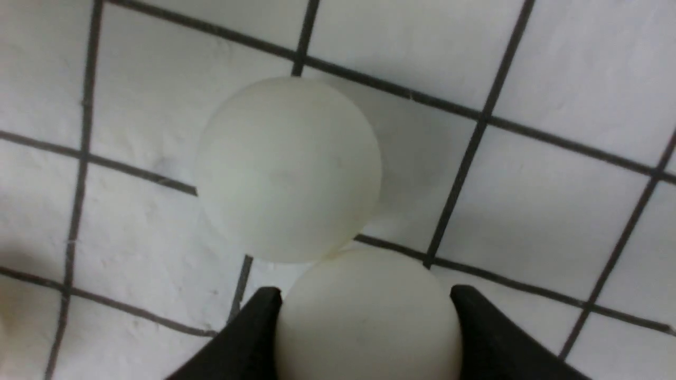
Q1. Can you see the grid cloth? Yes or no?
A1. yes

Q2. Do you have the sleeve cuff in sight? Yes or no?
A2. no

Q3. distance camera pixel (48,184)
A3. 12.6 centimeters

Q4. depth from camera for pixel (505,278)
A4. 13.1 centimeters

